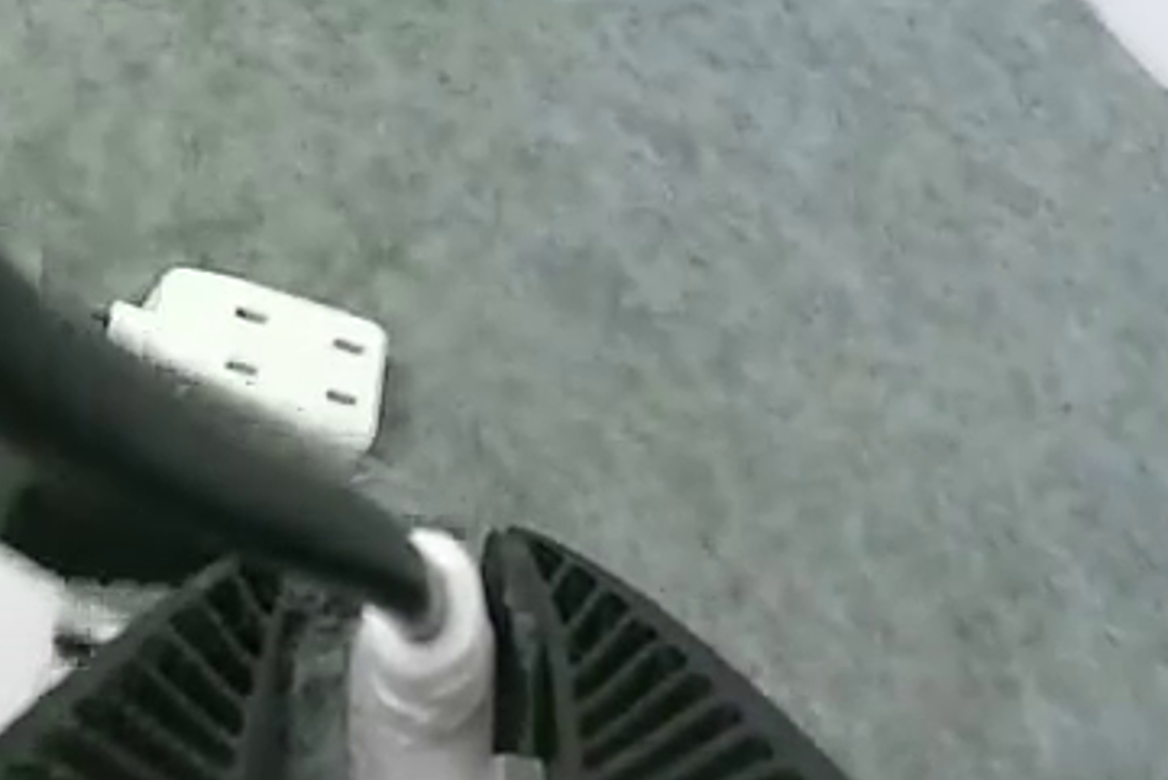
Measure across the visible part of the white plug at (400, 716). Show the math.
Actual size: about 1.2 cm
Edge pixels: (344, 714), (492, 721)
Size in pixels = sqrt((492 - 344)^2 + (721 - 714)^2) = 148 px
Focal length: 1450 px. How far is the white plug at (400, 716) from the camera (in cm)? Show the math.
Depth = focal length * actual size / size in pixels = 1450 * 1.2 / 148 = 11.8 cm
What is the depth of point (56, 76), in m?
0.33
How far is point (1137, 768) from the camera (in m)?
0.35
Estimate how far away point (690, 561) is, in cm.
33.0
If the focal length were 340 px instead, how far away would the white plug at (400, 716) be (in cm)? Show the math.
Depth = focal length * actual size / size in pixels = 340 * 1.2 / 148 = 2.8 cm
